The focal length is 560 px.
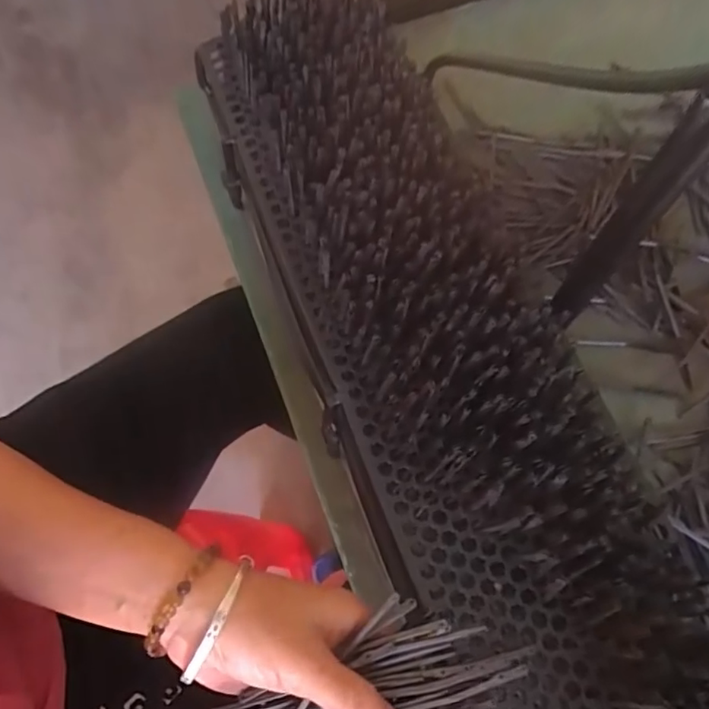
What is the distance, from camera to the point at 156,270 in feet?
3.649

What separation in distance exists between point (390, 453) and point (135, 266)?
946 millimetres

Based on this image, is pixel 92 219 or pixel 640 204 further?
pixel 92 219

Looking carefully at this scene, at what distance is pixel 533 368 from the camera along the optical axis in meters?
0.308

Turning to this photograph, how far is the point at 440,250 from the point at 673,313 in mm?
225

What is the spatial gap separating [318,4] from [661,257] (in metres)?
0.314

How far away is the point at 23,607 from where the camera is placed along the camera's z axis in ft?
1.070

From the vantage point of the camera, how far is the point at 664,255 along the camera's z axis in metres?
0.467

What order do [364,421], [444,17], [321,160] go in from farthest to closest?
[444,17] → [321,160] → [364,421]

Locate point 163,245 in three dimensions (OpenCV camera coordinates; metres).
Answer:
(-0.369, -0.199, 1.103)

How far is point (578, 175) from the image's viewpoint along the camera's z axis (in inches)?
19.98

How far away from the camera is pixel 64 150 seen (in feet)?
4.241

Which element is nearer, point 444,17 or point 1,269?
point 444,17

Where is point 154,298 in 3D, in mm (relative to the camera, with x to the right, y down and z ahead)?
(-397, -102, 1119)

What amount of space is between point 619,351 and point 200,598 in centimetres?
35.4

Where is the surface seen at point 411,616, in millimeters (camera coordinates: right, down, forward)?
(27, 128, 259)

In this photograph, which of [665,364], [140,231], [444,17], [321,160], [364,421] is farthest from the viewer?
[140,231]

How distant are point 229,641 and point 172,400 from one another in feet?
1.315

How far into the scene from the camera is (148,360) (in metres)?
0.570

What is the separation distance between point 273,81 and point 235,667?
353mm

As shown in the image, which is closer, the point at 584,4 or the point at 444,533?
the point at 444,533

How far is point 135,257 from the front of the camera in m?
1.112

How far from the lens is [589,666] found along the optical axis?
26.7 cm
